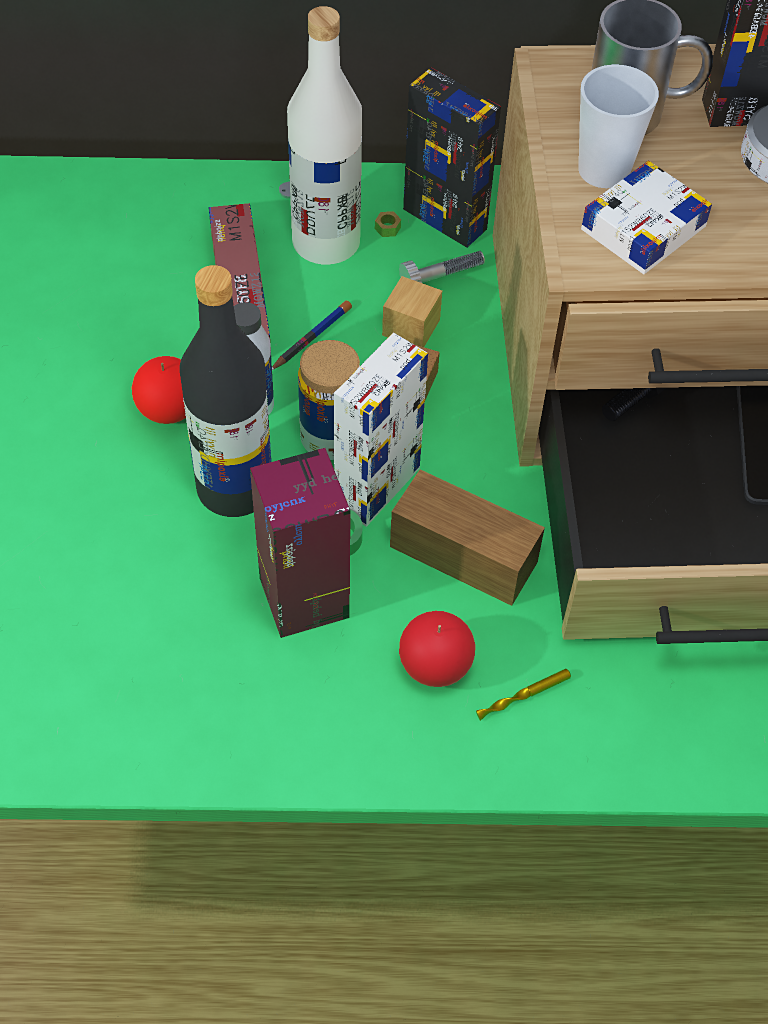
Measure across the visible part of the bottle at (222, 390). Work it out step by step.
True size ≈ 7.3 cm
Edges: (183, 394), (266, 387)
Apparent size = √((266 − 183)² + (394 − 387)²) = 83 px
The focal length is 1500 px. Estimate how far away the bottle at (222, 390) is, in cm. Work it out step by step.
Distance = focal length × true size / apparent size = 1500 × 7.3 / 83 = 131.9 cm
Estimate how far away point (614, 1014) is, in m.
2.00
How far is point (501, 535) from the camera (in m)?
1.39
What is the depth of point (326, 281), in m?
1.65
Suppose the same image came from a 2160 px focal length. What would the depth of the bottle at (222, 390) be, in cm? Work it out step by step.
Distance = focal length × true size / apparent size = 2160 × 7.3 / 83 = 190.0 cm
